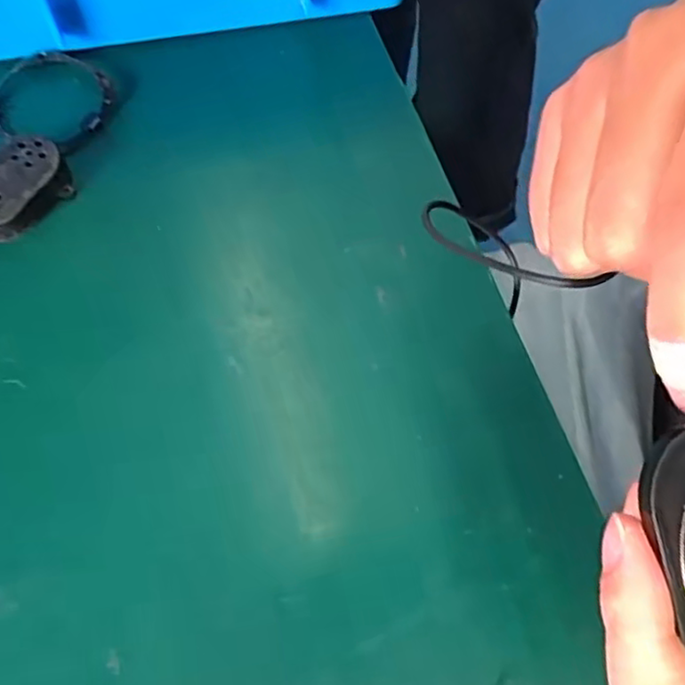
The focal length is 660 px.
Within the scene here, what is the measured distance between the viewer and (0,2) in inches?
12.73

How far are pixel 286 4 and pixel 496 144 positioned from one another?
0.55 metres

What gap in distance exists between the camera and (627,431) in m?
0.38

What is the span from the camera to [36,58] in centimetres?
35.5

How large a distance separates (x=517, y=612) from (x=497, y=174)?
750mm

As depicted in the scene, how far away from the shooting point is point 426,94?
2.292ft

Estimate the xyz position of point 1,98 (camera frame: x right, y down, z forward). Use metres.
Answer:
(-0.175, -0.125, 0.343)

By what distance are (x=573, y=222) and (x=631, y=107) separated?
0.03 meters

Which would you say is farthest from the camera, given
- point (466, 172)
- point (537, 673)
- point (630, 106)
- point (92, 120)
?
point (466, 172)

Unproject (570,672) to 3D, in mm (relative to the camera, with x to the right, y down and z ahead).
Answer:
(81, 117, 233)

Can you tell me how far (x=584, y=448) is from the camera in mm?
402

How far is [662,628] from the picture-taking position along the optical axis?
0.13m

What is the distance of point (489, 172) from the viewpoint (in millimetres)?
891

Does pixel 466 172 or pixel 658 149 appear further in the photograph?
pixel 466 172

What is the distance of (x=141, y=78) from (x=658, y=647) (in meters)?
0.35

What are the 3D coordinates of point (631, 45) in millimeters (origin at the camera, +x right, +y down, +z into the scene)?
(64, -66, 147)

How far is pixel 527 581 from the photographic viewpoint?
247 mm

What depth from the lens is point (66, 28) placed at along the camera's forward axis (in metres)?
0.35

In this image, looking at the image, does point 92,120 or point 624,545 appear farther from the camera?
point 92,120

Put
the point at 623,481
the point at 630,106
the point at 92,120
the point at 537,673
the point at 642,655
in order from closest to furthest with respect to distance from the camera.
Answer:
the point at 642,655
the point at 630,106
the point at 537,673
the point at 92,120
the point at 623,481

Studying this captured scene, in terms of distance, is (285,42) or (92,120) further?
(285,42)

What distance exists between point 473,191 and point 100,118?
0.64m

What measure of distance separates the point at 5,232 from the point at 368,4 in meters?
0.23
